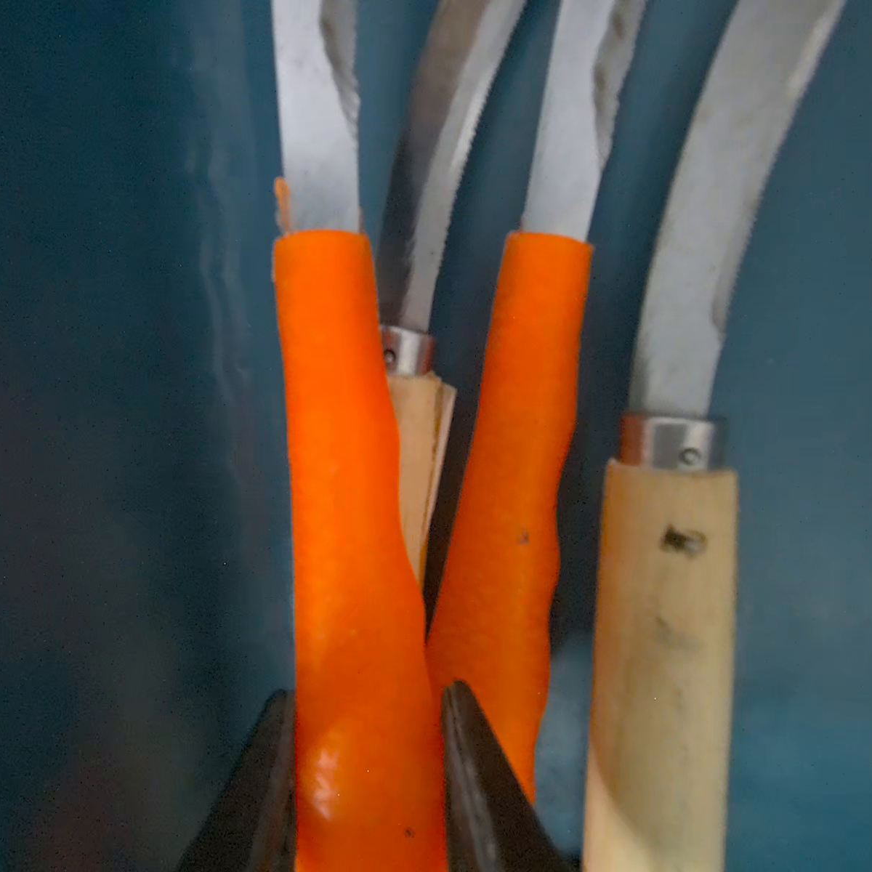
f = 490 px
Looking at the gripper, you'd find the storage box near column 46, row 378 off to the left in this shot.
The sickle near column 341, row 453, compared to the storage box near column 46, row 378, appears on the right side in the image.
